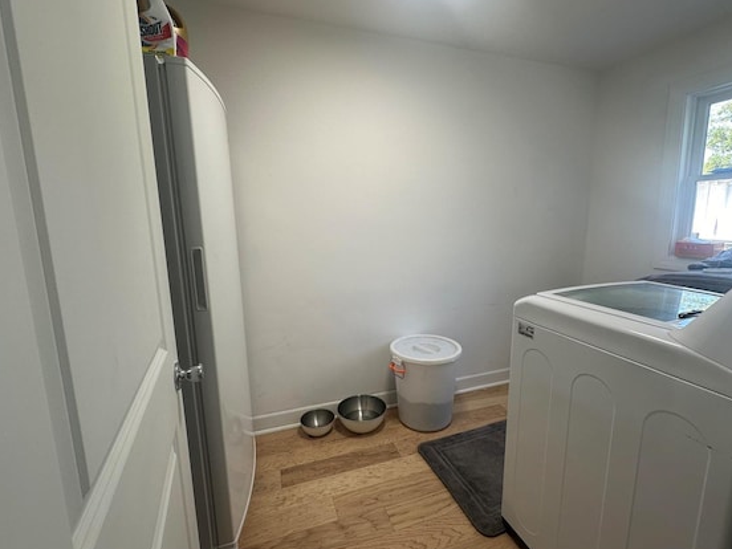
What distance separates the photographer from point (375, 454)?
183 centimetres

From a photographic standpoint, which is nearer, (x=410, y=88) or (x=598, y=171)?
(x=410, y=88)

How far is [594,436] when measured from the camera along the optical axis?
36.7 inches

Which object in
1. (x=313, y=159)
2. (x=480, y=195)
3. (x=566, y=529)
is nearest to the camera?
(x=566, y=529)

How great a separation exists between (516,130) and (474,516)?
7.42 ft

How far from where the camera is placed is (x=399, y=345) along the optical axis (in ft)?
6.93

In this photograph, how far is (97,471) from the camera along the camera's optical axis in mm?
384

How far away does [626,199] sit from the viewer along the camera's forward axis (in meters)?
2.28

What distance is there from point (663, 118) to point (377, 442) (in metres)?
2.61

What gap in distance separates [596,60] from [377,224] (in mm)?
1878

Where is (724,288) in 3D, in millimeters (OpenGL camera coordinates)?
(1398, -53, -1267)

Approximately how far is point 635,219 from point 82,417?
2.86 metres

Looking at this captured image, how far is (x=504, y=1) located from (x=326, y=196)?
4.28 feet

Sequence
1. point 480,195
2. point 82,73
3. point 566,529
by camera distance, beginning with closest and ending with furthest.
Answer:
1. point 82,73
2. point 566,529
3. point 480,195

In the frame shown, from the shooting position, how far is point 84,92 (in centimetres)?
41

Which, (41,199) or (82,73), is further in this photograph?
(82,73)

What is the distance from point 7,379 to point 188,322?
3.09 ft

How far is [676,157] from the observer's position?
1966 millimetres

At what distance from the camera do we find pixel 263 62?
5.76ft

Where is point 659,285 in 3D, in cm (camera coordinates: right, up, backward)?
(119, -4, -133)

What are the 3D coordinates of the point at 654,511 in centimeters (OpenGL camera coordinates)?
(70, -57, -80)

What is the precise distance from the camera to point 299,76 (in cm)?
181

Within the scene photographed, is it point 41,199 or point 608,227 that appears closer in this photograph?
point 41,199
